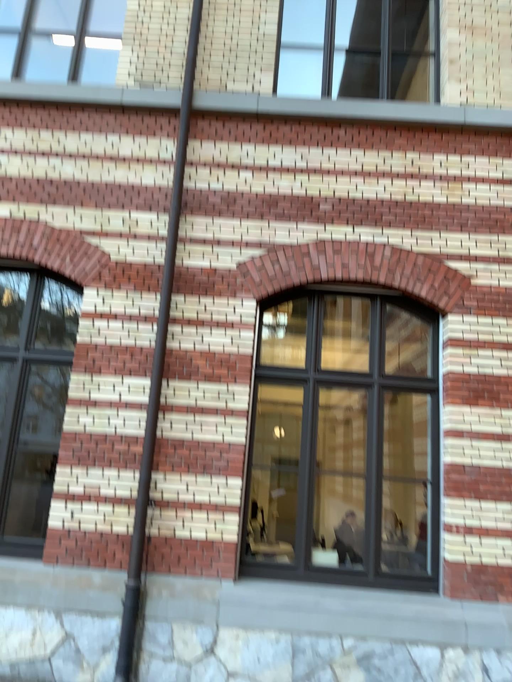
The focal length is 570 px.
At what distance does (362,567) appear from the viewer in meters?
4.68

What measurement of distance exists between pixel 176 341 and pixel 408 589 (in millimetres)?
2789

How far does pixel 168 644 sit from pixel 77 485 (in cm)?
143

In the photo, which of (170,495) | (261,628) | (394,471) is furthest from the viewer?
(394,471)

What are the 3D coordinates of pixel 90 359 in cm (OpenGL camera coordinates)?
(-143, -23, -493)

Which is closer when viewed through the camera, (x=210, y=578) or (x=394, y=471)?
(x=210, y=578)

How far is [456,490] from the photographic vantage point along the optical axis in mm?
4664

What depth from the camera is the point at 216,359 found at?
490 cm

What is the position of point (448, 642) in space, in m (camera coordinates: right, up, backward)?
(1.47, -2.35, -4.30)

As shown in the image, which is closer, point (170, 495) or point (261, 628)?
point (261, 628)

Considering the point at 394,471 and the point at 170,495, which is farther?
the point at 394,471

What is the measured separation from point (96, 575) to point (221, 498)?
3.74ft

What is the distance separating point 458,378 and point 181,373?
2391 mm

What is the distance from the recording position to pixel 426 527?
477cm

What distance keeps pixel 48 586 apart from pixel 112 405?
148 cm

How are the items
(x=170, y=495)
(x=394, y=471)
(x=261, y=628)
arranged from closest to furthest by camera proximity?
(x=261, y=628) → (x=170, y=495) → (x=394, y=471)

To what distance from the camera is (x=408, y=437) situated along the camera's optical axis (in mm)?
4980

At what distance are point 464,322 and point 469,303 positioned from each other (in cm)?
17

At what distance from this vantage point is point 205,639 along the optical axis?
430cm

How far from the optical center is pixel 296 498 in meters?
4.91

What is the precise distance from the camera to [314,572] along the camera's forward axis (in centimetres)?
463

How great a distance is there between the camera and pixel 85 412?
4.82 m

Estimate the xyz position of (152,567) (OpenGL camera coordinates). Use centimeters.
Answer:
(-82, -185, -448)
